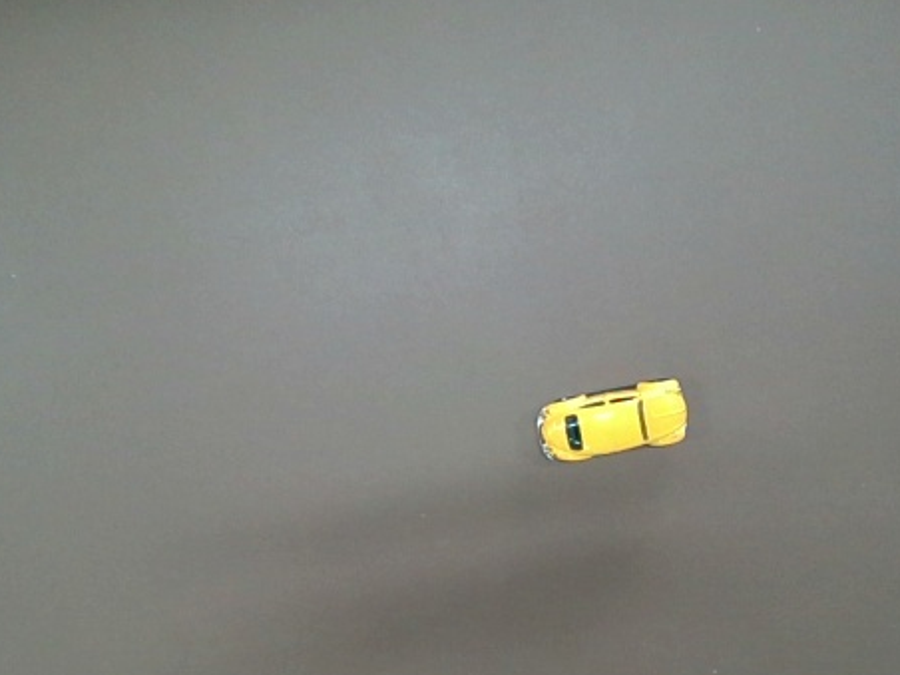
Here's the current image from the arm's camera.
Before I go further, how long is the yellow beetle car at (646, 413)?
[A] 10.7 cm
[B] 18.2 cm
[A] 10.7 cm
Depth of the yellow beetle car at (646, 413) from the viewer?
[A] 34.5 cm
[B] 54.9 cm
[B] 54.9 cm
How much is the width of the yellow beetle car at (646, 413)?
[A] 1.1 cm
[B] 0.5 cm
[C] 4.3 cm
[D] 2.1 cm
[C] 4.3 cm
